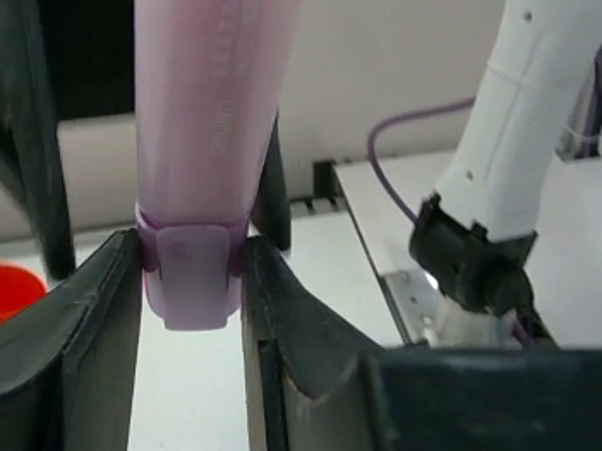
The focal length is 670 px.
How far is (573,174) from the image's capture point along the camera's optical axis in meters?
0.829

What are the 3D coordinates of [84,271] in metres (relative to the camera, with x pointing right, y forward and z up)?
(-0.038, 0.115, -0.008)

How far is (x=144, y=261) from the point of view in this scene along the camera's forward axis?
0.467 ft

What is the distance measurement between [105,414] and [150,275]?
4.8cm

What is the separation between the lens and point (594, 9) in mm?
413

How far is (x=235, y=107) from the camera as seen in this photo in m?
0.116

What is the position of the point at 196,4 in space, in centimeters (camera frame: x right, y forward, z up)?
(-1.6, 9.8, 3.3)

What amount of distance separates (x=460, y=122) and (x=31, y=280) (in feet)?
1.809

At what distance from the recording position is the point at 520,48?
0.440 m

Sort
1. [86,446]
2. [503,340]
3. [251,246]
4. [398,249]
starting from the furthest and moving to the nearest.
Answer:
[398,249], [503,340], [251,246], [86,446]

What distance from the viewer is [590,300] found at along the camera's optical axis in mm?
673

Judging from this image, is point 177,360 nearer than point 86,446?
No

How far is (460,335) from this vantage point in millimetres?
579

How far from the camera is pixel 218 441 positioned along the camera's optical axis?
56.3cm

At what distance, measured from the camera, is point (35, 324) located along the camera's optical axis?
0.090m

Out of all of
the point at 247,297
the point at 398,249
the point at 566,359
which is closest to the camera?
the point at 566,359

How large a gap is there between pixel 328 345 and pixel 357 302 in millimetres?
601

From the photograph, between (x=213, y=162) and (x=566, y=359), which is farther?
(x=213, y=162)

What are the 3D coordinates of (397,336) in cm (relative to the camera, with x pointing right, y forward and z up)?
(8.7, 64.8, -10.2)

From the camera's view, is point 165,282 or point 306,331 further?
point 165,282

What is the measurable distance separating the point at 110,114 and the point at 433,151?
719 millimetres

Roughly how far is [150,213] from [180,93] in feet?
0.104

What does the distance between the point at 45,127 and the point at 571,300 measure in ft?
2.059
